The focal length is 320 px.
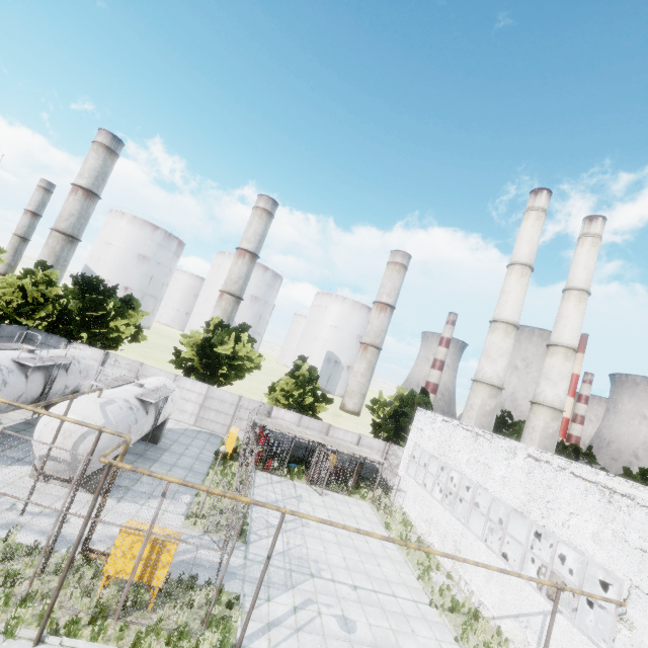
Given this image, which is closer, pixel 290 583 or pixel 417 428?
pixel 290 583

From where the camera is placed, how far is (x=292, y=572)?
543 inches

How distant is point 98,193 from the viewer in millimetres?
73625

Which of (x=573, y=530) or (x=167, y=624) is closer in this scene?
(x=167, y=624)

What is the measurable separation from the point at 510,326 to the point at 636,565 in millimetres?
22896

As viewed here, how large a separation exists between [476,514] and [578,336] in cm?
2077

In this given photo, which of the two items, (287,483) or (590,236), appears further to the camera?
(590,236)

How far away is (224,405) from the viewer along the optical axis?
28734 mm

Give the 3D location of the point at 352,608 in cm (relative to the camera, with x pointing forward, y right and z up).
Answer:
(1296, 115, -1136)

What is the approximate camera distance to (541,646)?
41.8ft

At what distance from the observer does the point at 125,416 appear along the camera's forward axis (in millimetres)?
14711

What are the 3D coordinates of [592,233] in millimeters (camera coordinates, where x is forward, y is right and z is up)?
(33938, 28158, 9492)

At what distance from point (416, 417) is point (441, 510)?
8056mm

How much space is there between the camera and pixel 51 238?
69.2 m

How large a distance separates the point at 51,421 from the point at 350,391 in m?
67.7

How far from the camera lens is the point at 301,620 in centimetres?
1146

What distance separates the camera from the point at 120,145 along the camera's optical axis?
7506cm

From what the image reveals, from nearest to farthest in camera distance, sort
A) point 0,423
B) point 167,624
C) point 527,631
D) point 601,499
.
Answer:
point 167,624, point 601,499, point 527,631, point 0,423

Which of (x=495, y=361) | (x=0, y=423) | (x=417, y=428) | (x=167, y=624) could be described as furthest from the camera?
(x=495, y=361)

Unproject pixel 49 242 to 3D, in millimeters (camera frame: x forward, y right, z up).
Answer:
(69125, -58648, 17389)

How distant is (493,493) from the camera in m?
17.4

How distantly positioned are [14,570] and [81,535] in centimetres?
337

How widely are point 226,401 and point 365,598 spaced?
1891 cm
